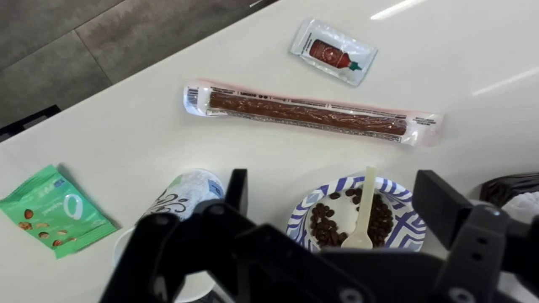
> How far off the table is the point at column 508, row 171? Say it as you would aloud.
zero centimetres
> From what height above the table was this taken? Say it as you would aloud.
thirty centimetres
